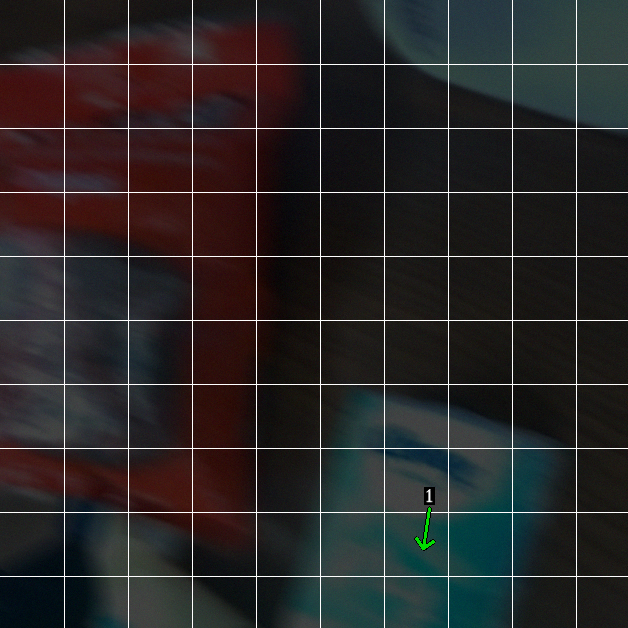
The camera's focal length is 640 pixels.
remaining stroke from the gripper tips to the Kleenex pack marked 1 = 5cm.
